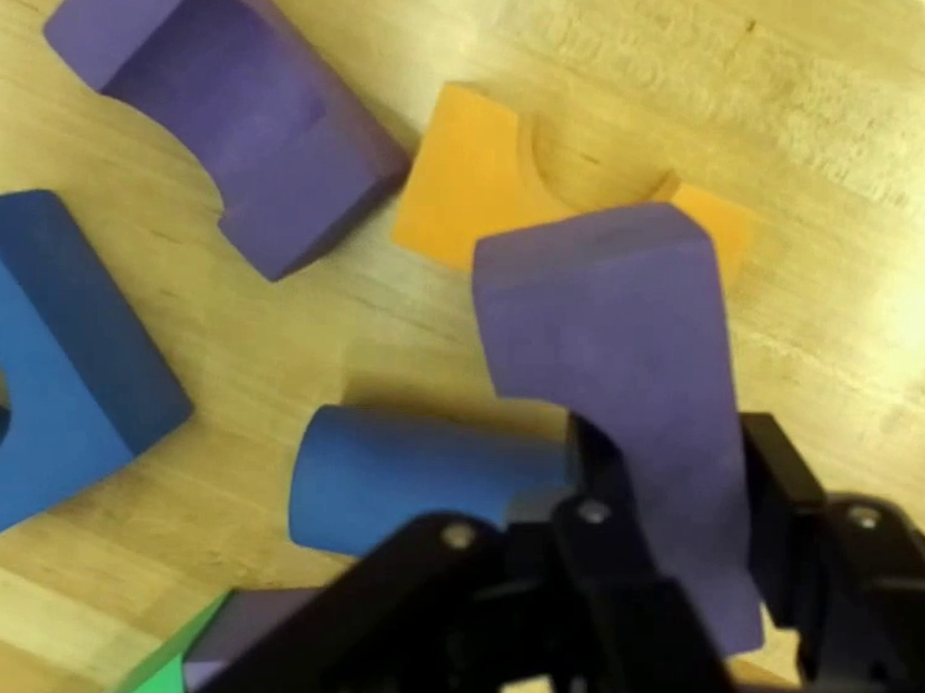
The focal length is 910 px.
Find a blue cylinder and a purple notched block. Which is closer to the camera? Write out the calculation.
Blue cylinder: at (391, 465), depth ≈ 22.7 cm
Purple notched block: at (170, 31), depth ≈ 20.5 cm
Comparison: 20.5 < 22.7
Closer to the camera: purple notched block
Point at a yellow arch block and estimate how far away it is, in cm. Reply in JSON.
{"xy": [479, 196], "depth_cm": 20.3}
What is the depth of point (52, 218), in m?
0.243
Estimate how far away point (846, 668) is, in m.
0.117
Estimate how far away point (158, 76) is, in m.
0.211
